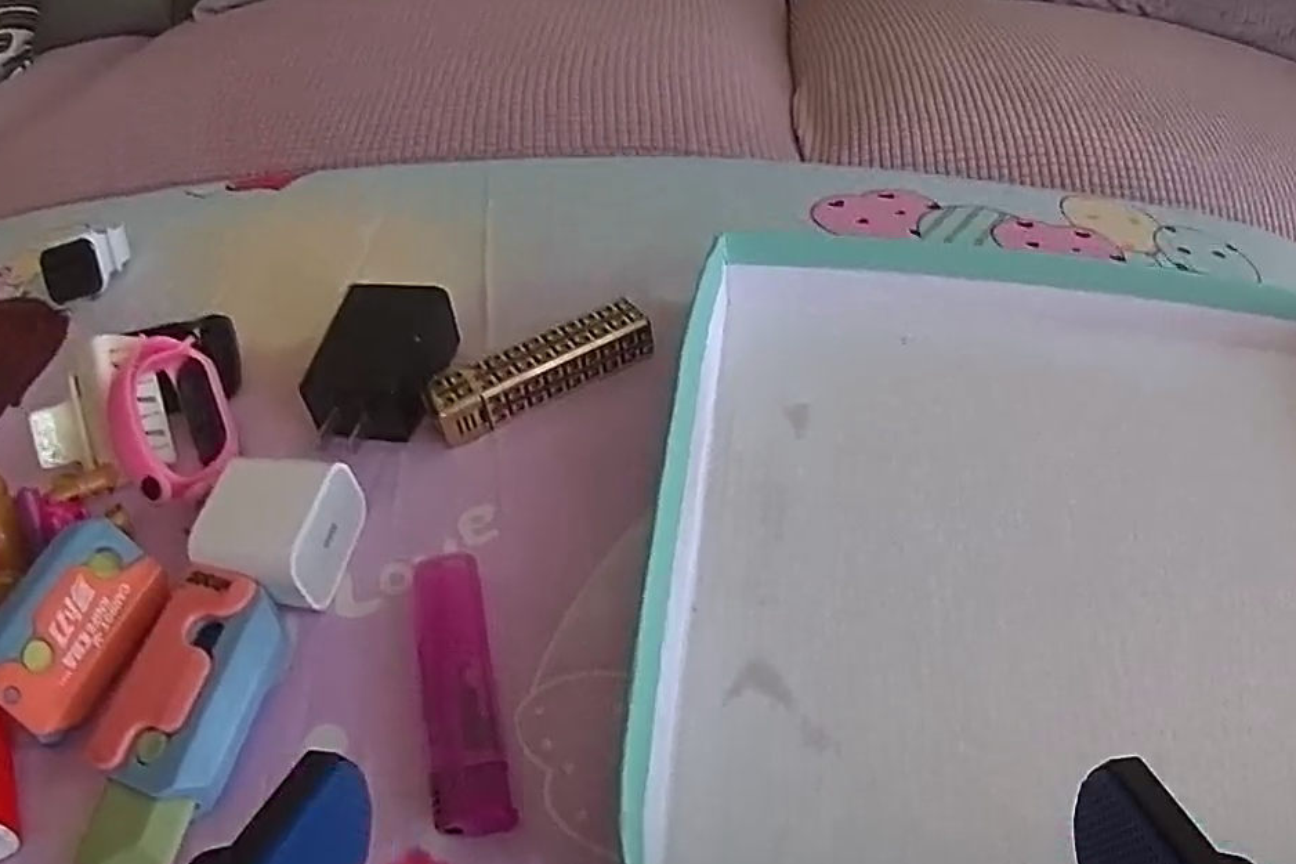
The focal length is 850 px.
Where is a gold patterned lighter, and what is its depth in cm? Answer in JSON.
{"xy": [597, 343], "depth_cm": 28.4}
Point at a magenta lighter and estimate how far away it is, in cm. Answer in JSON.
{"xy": [466, 748], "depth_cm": 19.3}
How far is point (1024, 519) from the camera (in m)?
0.247
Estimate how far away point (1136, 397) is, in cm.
27.9
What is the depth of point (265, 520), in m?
0.221
